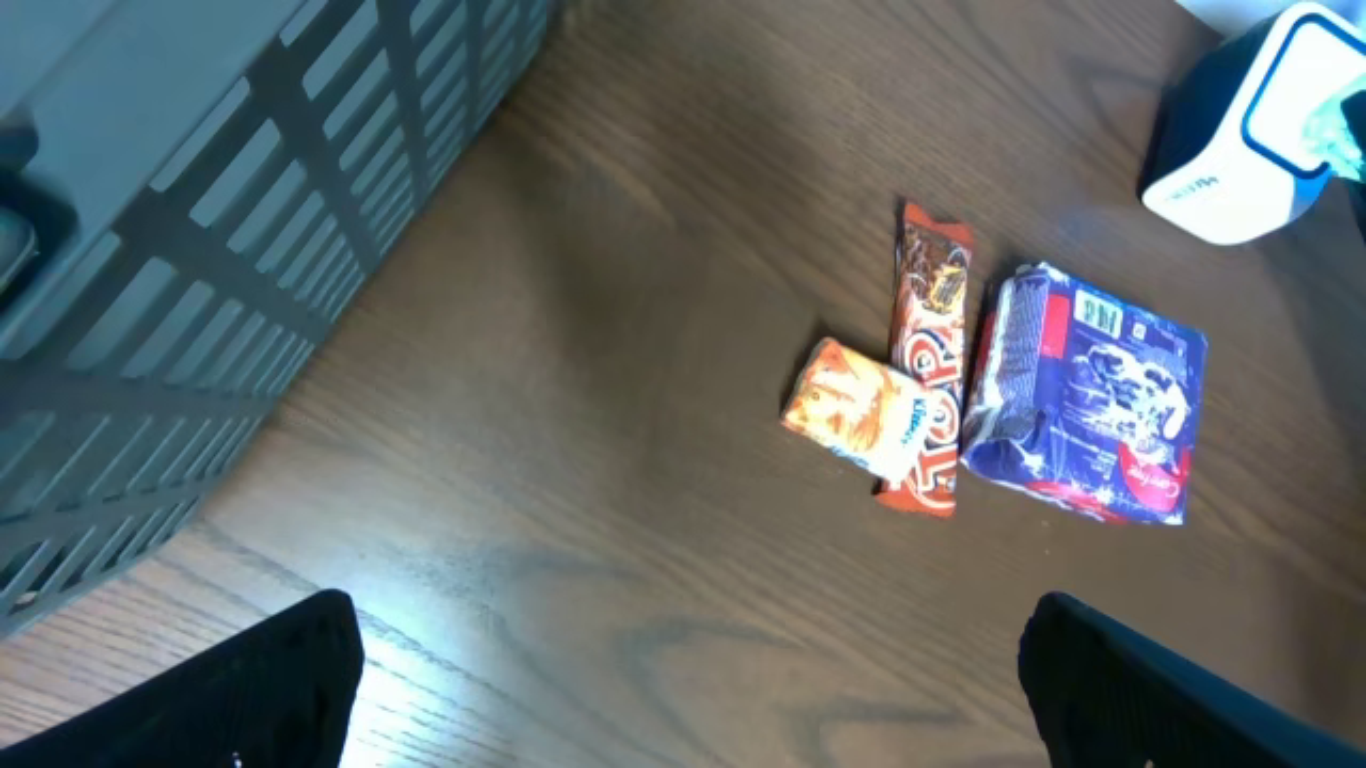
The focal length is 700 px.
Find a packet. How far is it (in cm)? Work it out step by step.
Location: (931, 242)
Endpoints: (890, 357), (962, 362)
Span in pixels = √((962 − 890)² + (362 − 357)²) = 72 px
Real span ≈ 4.2 cm
Distance from the camera = focal length × real span / span in pixels = 700 × 4.2 / 72 = 40.8 cm
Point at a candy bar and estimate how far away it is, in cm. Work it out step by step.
Location: (1083, 406)
Endpoints: (980, 371), (1198, 421)
Span in pixels = √((1198 − 980)² + (421 − 371)²) = 224 px
Real span ≈ 12.7 cm
Distance from the camera = focal length × real span / span in pixels = 700 × 12.7 / 224 = 39.7 cm
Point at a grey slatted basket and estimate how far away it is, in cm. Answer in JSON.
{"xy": [159, 340], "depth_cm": 17.2}
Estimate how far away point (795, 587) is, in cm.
38.7
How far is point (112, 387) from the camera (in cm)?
16.4
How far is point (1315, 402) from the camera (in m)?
0.51
